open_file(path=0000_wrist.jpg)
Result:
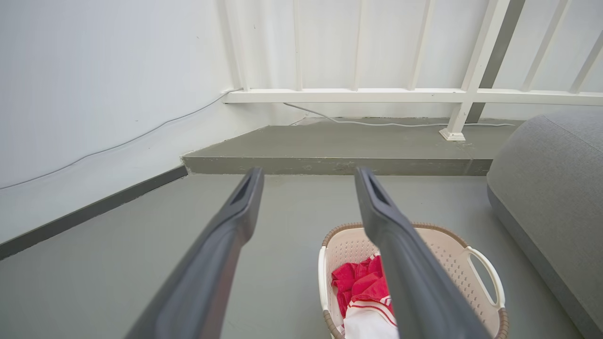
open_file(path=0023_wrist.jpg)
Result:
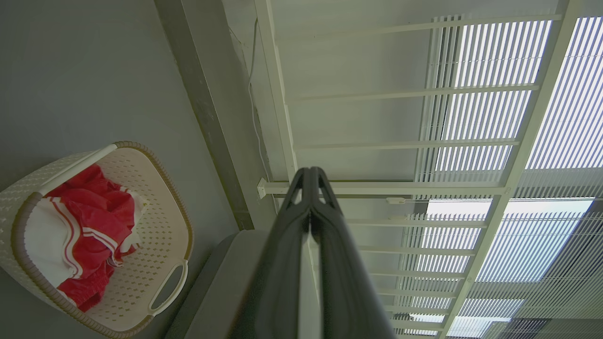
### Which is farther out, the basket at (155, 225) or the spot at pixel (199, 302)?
the spot at pixel (199, 302)

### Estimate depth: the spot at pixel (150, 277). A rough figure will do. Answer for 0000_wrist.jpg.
~546 millimeters

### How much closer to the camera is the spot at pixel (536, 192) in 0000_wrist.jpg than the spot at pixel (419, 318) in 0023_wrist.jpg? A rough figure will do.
970 millimeters

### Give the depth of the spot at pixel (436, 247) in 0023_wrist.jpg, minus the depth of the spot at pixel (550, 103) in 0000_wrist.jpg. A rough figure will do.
379 millimeters

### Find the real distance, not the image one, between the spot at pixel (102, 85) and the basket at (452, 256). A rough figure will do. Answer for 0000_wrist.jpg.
~929 millimeters

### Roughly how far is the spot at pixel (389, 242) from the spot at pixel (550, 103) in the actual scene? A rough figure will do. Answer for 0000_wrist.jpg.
~1120 millimeters

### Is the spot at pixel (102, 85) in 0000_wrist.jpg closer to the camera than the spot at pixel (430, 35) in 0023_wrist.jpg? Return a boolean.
true

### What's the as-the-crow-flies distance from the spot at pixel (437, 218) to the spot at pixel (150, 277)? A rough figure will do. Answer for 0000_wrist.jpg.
~780 millimeters

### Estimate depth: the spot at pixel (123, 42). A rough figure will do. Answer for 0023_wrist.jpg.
~492 millimeters

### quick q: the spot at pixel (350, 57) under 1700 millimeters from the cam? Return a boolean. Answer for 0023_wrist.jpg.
true

